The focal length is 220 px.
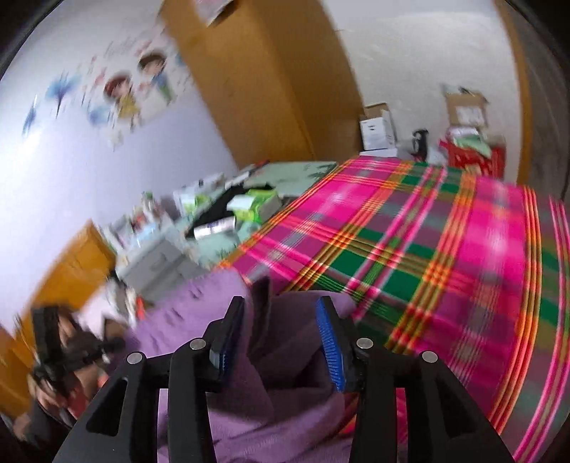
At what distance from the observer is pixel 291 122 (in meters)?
0.883

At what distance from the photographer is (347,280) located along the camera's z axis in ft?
0.825

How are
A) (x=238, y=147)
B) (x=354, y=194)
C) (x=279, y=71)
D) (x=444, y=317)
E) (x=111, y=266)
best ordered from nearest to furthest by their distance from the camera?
(x=444, y=317), (x=354, y=194), (x=279, y=71), (x=111, y=266), (x=238, y=147)

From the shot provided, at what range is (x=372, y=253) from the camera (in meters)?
0.264

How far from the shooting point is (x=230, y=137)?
4.455 feet

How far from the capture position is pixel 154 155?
118.6 cm

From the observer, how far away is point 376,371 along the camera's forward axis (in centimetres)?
5.8

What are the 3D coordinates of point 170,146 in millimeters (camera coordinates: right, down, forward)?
(-765, -659, 1236)

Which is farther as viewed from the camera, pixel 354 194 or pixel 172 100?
pixel 172 100

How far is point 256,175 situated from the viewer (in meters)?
1.015

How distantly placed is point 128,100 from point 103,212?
0.759 m

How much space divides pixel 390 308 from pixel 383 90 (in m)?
1.261

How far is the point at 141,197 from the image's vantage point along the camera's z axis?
122.0 centimetres

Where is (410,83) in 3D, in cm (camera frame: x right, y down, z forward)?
(66.3, -83.8, 75.9)

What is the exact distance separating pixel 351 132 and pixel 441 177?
90.3 cm

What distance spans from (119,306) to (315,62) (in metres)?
1.539

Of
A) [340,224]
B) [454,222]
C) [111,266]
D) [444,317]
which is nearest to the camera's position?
[444,317]

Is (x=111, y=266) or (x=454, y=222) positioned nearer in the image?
(x=454, y=222)

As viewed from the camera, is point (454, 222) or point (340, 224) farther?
point (340, 224)

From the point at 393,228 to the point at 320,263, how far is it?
0.116 metres

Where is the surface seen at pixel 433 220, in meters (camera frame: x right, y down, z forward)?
(0.212, -0.033, 0.256)

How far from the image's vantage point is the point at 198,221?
0.798m

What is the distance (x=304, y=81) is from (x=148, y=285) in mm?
1253
